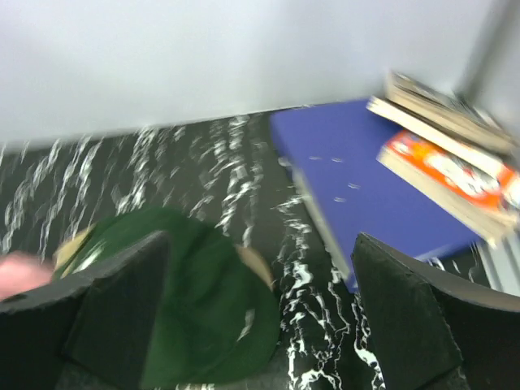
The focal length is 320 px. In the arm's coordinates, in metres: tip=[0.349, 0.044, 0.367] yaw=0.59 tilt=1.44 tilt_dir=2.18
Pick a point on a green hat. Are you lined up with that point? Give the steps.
Green hat: pixel (215, 331)
Where the gripper would land if lowered vertically: (311, 344)
Error right in the picture ≈ -0.073 m
Error up in the picture ≈ -0.012 m (as if seen from straight overhead; perspective puts the point's pixel above the landing spot)
Picture right, in the arm's axes = (cos(yaw), sin(yaw)) = (cos(0.59), sin(0.59)) = (0.831, 0.556)
Picture up, in the arm's axes = (-sin(yaw), cos(yaw)) = (-0.556, 0.831)
Move = error right × picture right + error up × picture up = -0.073 × (0.831, 0.556) + (-0.012) × (-0.556, 0.831) = (-0.054, -0.051) m
New position = tip + move = (0.349, 0.044) + (-0.054, -0.051) = (0.295, -0.007) m
Distance to move = √((-0.054)² + (-0.051)²) = 0.074 m
Lined up (within 0.02 m)? 0.074 ≥ 0.02, so no
